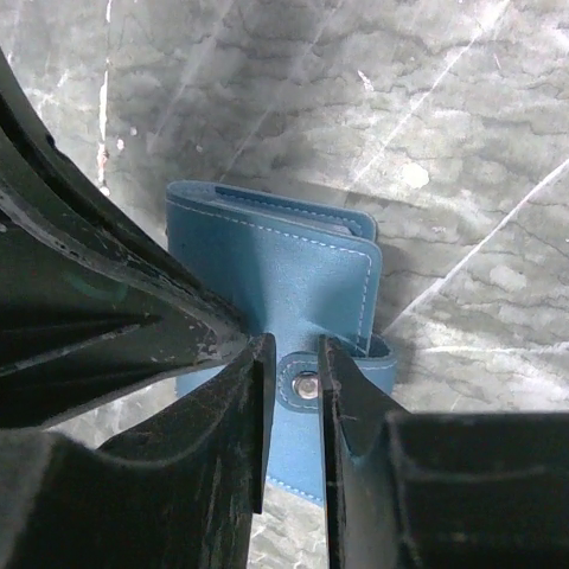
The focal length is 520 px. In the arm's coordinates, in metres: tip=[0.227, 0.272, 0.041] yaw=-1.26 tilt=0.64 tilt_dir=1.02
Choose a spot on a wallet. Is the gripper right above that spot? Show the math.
Wallet: pixel (276, 251)
Going straight down, the gripper lands at: (316, 327)
Error right in the picture ≈ -0.014 m
Error up in the picture ≈ 0.022 m
Picture right, in the arm's axes = (cos(yaw), sin(yaw)) = (cos(-1.26), sin(-1.26)) = (0.306, -0.952)
Picture up, in the arm's axes = (-sin(yaw), cos(yaw)) = (0.952, 0.306)
Move = error right × picture right + error up × picture up = -0.014 × (0.306, -0.952) + 0.022 × (0.952, 0.306) = (0.017, 0.020) m
Target = tip + move = (0.227, 0.272) + (0.017, 0.020) = (0.244, 0.292) m
Distance to move = √(0.017² + 0.020²) = 0.026 m
Lined up (within 0.02 m)? 0.026 ≥ 0.02, so no
